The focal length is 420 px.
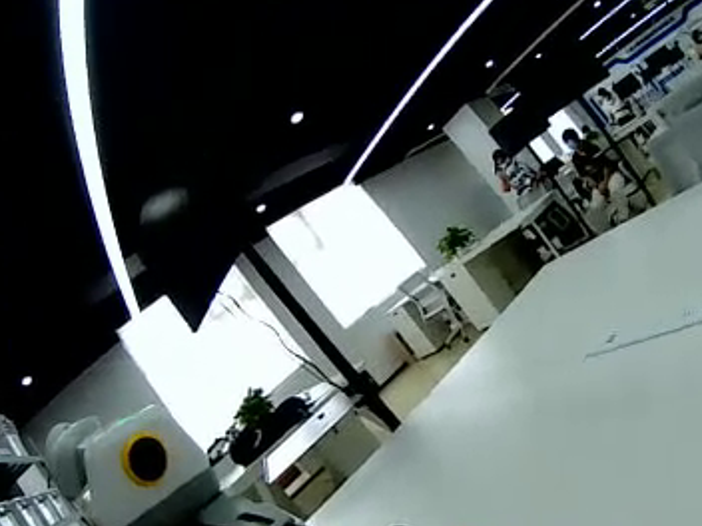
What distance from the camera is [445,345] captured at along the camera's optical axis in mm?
4740

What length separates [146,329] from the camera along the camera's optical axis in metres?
4.33

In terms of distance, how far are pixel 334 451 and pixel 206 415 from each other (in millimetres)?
2093

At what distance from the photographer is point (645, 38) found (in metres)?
4.85

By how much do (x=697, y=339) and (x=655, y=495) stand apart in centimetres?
20.6

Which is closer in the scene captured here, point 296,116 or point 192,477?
point 192,477

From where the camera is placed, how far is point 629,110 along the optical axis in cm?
547.4

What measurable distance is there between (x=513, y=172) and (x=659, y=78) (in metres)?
3.62

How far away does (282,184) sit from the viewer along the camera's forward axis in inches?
195.99

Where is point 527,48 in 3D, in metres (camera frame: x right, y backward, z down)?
(2.424, -5.262, -3.285)

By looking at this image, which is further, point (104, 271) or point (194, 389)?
point (194, 389)

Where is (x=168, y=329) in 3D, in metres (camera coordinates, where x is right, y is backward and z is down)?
(-2.066, -4.397, 0.672)

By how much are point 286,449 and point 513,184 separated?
13.071ft

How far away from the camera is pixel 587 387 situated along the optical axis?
16.99 inches

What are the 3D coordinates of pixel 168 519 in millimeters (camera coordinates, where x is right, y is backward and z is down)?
(-100, -174, 126)

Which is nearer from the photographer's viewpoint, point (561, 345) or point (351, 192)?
point (561, 345)

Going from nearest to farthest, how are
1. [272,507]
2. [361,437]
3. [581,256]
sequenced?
[272,507] < [581,256] < [361,437]

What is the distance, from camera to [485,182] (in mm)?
6194

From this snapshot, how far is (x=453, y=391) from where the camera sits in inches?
30.82

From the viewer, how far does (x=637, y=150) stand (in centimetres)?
402.6

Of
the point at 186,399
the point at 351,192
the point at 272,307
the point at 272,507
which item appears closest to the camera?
the point at 272,507

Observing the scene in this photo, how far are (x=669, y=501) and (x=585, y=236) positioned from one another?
4.12 meters

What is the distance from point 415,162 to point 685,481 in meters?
6.22
